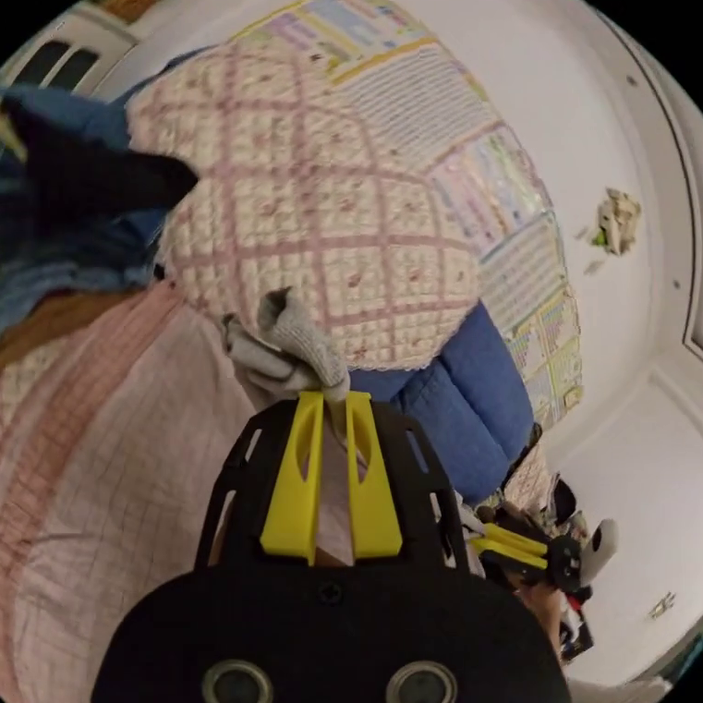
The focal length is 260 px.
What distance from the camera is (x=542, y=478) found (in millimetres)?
2053

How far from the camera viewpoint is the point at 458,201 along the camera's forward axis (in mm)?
1268

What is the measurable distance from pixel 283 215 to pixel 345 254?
201mm

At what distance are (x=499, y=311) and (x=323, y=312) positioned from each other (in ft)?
4.698

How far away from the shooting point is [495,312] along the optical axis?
1644 mm

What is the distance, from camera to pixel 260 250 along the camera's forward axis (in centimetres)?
63.7

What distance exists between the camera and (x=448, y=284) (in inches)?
35.80

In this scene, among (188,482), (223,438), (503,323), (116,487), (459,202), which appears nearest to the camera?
(116,487)

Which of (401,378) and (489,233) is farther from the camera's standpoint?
(489,233)

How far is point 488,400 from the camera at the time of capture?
126.6cm

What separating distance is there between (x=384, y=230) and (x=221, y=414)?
0.674 m

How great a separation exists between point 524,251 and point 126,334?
1998 mm

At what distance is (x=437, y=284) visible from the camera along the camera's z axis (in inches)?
34.85

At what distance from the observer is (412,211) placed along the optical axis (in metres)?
0.782

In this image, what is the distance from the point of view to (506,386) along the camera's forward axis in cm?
133.2

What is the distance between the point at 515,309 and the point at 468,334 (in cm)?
88.9

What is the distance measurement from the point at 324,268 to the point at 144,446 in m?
0.603

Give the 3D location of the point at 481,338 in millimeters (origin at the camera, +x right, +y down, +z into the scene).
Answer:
(610, -76, 1147)

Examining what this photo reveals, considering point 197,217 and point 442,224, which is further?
point 442,224

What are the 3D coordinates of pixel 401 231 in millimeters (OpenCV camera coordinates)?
(157, -379, 775)

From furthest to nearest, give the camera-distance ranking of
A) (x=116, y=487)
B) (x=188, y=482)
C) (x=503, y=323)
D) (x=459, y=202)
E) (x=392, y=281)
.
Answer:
(x=503, y=323) > (x=459, y=202) > (x=392, y=281) > (x=188, y=482) > (x=116, y=487)

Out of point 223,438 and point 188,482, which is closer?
point 188,482

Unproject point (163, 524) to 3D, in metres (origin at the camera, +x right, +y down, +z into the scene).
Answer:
(-0.280, 0.246, 0.264)
